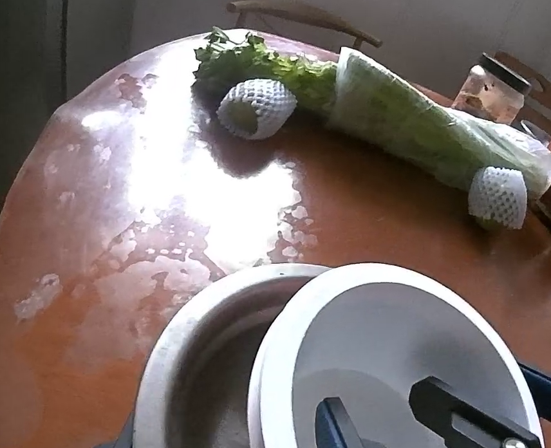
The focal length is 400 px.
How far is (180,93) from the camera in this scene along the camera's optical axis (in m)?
0.38

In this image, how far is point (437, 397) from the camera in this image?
12.1 cm

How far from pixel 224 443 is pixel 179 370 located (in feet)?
0.10

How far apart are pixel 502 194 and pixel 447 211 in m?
0.06

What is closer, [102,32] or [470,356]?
[470,356]

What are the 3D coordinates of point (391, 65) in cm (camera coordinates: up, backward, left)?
(58.3, -130.4, -41.4)

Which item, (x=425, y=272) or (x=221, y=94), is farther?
(x=221, y=94)

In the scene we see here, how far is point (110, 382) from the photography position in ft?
0.53

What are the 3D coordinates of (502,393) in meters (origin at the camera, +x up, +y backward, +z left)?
(-0.057, -0.119, -0.086)

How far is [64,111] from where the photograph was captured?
12.05 inches

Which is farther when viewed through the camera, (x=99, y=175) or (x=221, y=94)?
(x=221, y=94)

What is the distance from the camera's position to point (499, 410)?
11.8cm

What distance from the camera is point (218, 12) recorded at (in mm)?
1160

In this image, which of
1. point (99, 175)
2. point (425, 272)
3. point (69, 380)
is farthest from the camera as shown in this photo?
point (425, 272)

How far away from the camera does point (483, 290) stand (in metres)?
0.30

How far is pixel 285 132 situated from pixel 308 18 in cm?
95.1

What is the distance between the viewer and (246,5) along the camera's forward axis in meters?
1.03

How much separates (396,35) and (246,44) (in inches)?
43.24

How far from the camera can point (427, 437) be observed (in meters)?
0.13

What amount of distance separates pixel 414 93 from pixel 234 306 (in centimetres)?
31.2

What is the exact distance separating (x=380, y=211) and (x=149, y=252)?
193mm

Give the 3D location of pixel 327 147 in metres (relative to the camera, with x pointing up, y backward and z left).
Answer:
(0.074, -0.375, -0.050)

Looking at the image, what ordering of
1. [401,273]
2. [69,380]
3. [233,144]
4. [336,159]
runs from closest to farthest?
[401,273]
[69,380]
[233,144]
[336,159]
